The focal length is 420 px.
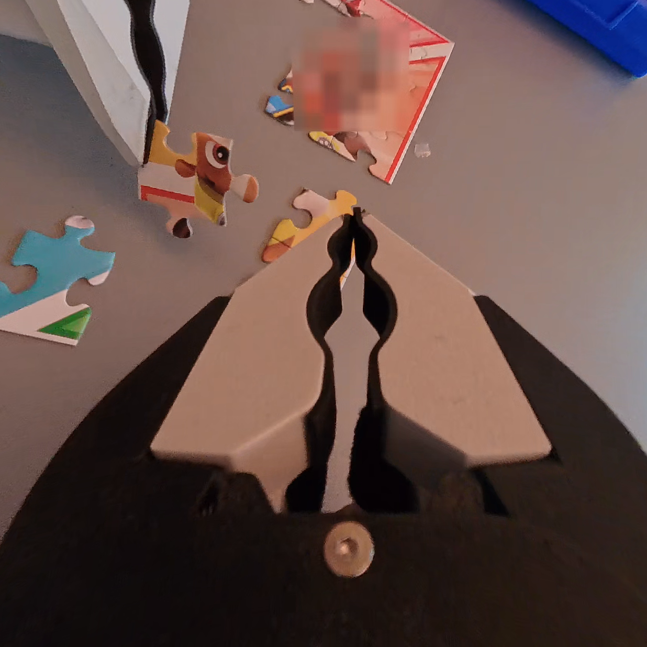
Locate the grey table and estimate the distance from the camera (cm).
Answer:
(531,190), 24.5 cm

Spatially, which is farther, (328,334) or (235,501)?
(328,334)

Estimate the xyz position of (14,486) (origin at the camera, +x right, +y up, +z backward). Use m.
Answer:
(-0.100, -0.050, -0.156)

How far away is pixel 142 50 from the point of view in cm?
14.4

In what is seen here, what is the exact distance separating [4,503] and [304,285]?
13.0 cm

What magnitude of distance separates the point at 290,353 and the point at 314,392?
0.011 meters

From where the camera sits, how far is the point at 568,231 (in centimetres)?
24.5

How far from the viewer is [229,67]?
0.686 feet

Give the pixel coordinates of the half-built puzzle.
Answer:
(416, 92)

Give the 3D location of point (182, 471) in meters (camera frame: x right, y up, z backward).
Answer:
(-0.020, -0.020, -0.067)

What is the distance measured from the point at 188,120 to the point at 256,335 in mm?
159

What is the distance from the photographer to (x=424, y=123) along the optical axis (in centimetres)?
23.5

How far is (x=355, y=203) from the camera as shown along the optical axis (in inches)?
8.31

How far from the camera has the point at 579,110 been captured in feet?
0.905

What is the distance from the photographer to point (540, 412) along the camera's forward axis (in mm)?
71

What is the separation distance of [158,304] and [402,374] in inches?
5.10

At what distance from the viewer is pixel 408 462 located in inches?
3.02
